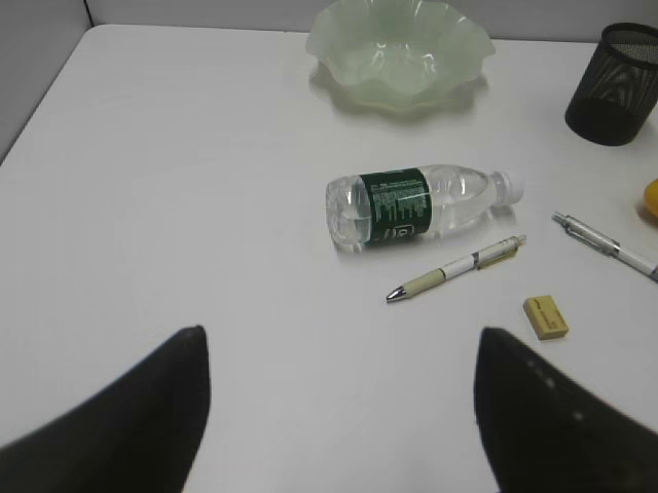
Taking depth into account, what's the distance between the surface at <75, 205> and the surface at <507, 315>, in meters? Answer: Approximately 0.392 m.
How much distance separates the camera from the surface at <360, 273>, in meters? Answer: Approximately 0.430 m.
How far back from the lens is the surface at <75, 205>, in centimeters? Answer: Approximately 46.8 cm.
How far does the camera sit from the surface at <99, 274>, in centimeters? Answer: Approximately 41.9 cm.
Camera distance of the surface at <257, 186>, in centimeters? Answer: Approximately 49.7 cm.
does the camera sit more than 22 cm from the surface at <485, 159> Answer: Yes.
